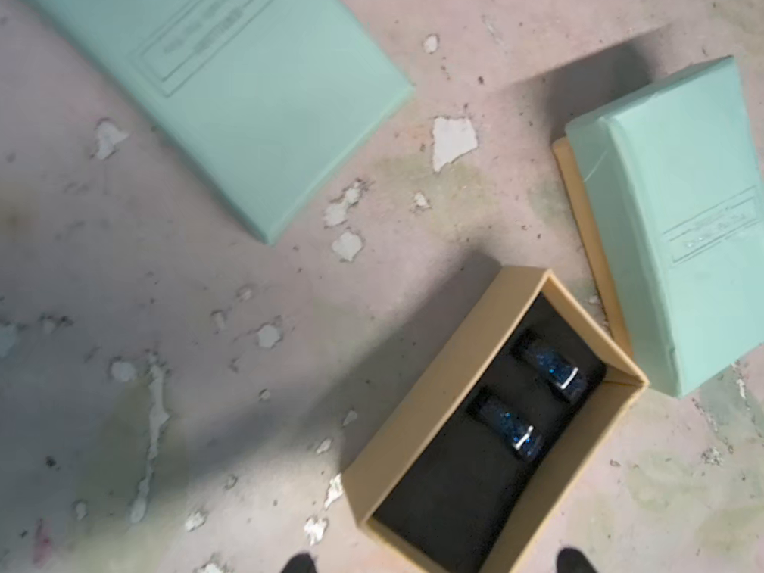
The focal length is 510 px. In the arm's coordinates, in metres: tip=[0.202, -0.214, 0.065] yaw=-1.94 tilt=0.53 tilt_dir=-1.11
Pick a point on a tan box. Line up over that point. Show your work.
Tan box: pixel (444, 386)
Going straight down, the gripper lands at: (385, 474)
Offset right in the picture ≈ 0.017 m
Offset up in the picture ≈ 0.017 m
Picture right, in the arm's axes = (cos(yaw), sin(yaw)) = (cos(-1.94), sin(-1.94)) = (-0.361, -0.933)
Picture up, in the arm's axes = (-sin(yaw), cos(yaw)) = (0.933, -0.361)
Move = offset right × picture right + offset up × picture up = 0.017 × (-0.361, -0.933) + 0.017 × (0.933, -0.361) = (0.010, -0.022) m
Goal = tip + move = (0.202, -0.214) + (0.010, -0.022) = (0.212, -0.236) m
Distance to move = √(0.010² + (-0.022)²) = 0.024 m
Lined up to begin with (within 0.02 m)? 0.024 ≥ 0.02, so no
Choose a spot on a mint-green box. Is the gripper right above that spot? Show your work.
Mint-green box: pixel (666, 156)
Going straight down, the gripper lands at: (385, 474)
Offset right in the picture ≈ 0.074 m
Offset up in the picture ≈ 0.074 m
Picture right, in the arm's axes = (cos(yaw), sin(yaw)) = (cos(-1.94), sin(-1.94)) = (-0.361, -0.933)
Picture up, in the arm's axes = (-sin(yaw), cos(yaw)) = (0.933, -0.361)
Move = offset right × picture right + offset up × picture up = 0.074 × (-0.361, -0.933) + 0.074 × (0.933, -0.361) = (0.042, -0.096) m
Goal = tip + move = (0.202, -0.214) + (0.042, -0.096) = (0.244, -0.310) m
Distance to move = √(0.042² + (-0.096)²) = 0.105 m
Lined up (within 0.02 m)? 0.105 ≥ 0.02, so no
